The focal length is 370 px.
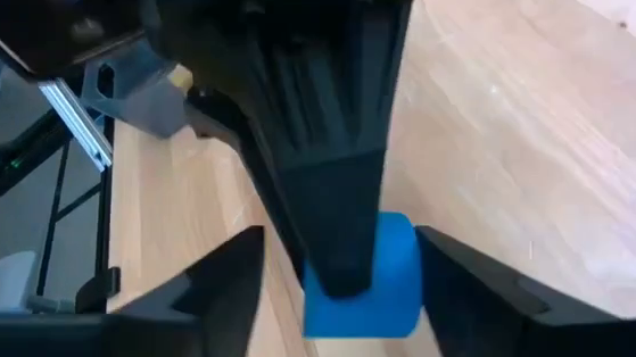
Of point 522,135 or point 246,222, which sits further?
point 246,222

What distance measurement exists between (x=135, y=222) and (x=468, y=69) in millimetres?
314

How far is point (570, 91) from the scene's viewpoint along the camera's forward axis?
0.685 feet

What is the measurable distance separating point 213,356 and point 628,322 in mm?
59

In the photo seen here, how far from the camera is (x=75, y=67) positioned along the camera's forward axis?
122mm

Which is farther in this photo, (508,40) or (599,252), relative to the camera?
(508,40)

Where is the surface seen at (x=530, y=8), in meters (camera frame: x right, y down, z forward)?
(0.138, -0.111, 0.243)

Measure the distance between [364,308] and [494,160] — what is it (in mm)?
150

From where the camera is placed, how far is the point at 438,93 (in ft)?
0.817

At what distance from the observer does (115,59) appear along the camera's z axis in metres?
0.405

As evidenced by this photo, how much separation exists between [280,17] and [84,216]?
7.706ft

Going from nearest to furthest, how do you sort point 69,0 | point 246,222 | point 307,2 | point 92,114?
point 307,2 → point 69,0 → point 246,222 → point 92,114

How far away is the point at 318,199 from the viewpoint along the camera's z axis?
8.8cm

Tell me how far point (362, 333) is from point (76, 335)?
0.261 ft

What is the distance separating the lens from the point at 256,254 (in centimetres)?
8.9

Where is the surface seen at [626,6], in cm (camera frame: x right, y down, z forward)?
(17.4, -9.8, 21.4)

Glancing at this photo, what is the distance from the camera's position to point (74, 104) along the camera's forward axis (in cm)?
42.0

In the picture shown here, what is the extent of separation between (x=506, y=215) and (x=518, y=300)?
14.8cm

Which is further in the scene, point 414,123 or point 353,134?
point 414,123

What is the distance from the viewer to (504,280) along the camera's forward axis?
7.1cm

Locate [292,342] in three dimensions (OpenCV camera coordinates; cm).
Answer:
(-1.5, 9.9, 22.2)

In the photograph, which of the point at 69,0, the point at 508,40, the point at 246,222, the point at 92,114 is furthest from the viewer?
the point at 92,114

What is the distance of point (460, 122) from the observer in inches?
9.14
